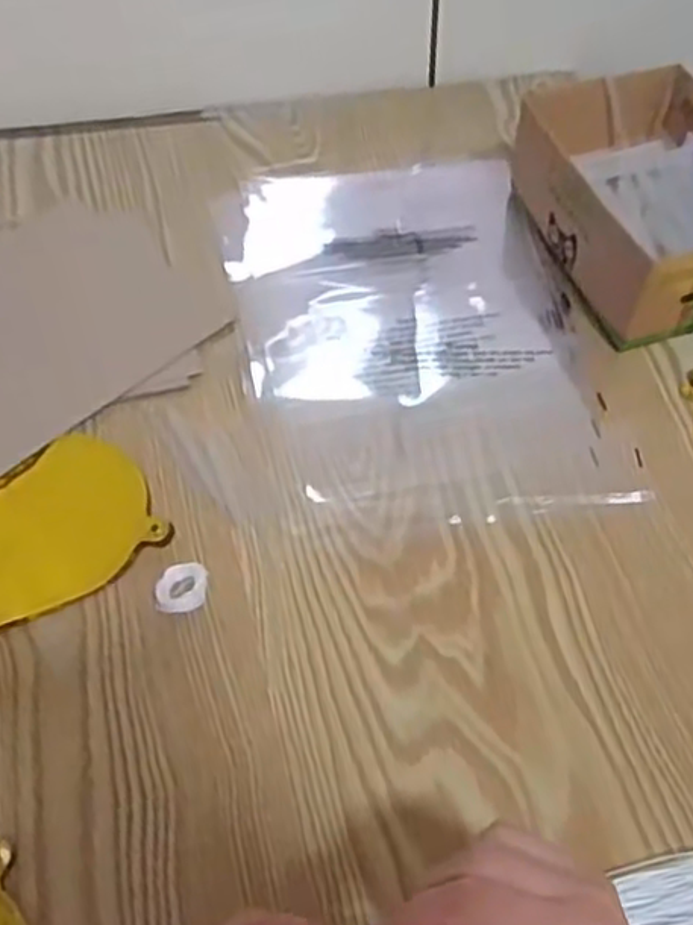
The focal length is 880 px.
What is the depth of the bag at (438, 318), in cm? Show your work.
Endpoints: (228, 205), (651, 499)
Physical size ≈ 32.9 cm
Apparent size = √((651 − 228)² + (499 − 205)²) = 515 px
Depth = focal length × physical size / apparent size = 880 × 32.9 / 515 = 56.2 cm
